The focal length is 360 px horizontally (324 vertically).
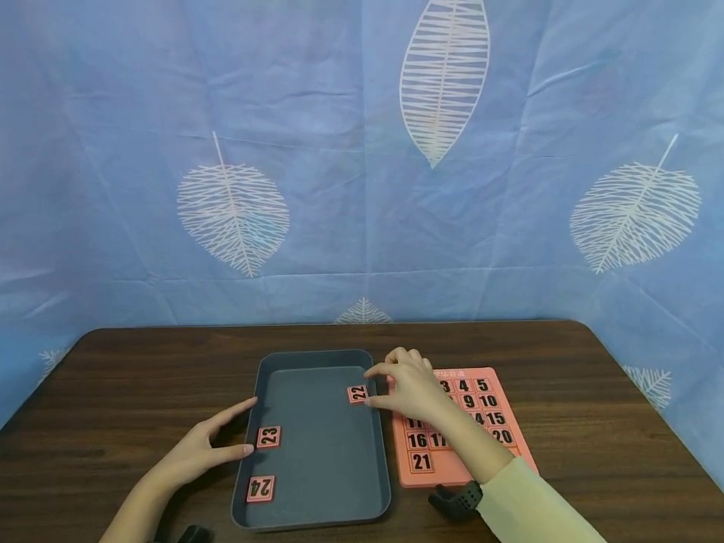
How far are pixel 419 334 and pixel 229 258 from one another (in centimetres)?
38.1

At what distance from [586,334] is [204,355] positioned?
29.11 inches

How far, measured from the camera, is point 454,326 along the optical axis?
2.384 feet

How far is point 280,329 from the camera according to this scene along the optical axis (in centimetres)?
74.0

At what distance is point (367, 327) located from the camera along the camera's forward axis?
0.73 m

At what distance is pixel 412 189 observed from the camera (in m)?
0.55

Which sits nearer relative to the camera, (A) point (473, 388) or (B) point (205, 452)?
(B) point (205, 452)

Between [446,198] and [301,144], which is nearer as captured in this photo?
[301,144]

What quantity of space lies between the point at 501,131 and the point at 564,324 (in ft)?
1.57

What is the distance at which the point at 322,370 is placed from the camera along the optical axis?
0.61m

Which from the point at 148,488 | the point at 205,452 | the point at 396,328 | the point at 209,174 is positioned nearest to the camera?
the point at 148,488

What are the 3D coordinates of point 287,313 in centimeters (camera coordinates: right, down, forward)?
(-15.0, 9.4, 72.4)

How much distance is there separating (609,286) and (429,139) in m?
0.46

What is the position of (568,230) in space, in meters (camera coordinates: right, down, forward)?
(0.352, -0.078, 0.608)

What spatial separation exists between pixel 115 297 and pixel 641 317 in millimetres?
922

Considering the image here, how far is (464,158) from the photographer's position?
0.51 metres

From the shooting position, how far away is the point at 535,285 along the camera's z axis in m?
0.69

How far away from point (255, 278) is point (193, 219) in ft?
0.50

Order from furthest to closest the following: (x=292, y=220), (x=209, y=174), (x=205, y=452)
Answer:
(x=292, y=220) > (x=209, y=174) > (x=205, y=452)

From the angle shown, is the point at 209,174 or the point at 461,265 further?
the point at 461,265

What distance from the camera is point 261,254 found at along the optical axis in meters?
0.62

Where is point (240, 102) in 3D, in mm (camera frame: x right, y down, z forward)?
(-152, -234, 452)

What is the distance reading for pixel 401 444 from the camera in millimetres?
507
